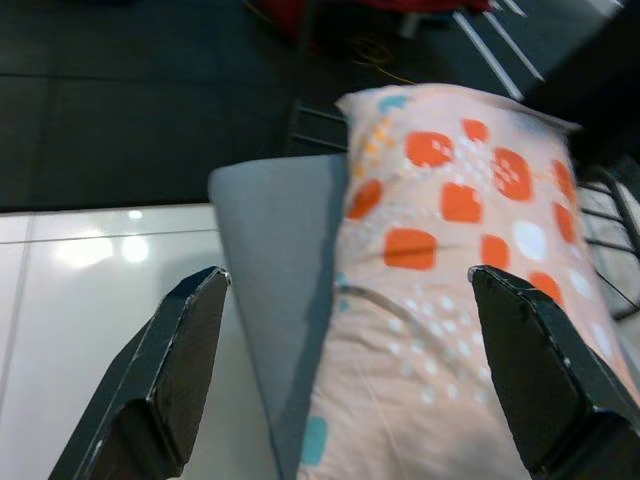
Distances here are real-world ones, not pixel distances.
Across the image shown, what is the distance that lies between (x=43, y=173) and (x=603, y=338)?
123.0 cm

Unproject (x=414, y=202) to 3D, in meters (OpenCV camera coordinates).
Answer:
(0.114, -0.045, 0.509)

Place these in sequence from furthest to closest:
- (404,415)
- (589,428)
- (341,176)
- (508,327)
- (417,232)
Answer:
1. (341,176)
2. (417,232)
3. (404,415)
4. (508,327)
5. (589,428)

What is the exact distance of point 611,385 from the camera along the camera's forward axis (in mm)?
69

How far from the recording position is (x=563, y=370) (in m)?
0.073

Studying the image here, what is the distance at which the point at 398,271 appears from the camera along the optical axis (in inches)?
18.15

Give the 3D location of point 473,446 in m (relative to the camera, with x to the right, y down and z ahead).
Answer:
(0.141, 0.193, 0.380)

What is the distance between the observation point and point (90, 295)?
0.913 metres

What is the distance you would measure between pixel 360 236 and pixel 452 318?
149 millimetres

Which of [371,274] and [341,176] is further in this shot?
[341,176]

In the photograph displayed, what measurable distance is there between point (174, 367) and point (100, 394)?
0.041ft

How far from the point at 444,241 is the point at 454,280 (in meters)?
0.050

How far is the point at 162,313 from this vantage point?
8.4 centimetres

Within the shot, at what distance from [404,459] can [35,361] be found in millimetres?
787

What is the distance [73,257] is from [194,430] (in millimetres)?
1032

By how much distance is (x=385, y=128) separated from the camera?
599mm

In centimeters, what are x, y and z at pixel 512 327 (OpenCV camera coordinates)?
(4.3, 2.0, 9.2)

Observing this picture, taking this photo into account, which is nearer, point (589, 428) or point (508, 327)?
point (589, 428)

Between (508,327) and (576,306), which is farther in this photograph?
(576,306)

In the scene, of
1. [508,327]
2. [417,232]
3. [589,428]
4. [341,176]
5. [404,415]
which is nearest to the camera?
[589,428]

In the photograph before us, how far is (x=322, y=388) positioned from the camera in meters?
0.417

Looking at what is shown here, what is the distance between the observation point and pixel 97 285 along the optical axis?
929mm

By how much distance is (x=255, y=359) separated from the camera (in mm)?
515
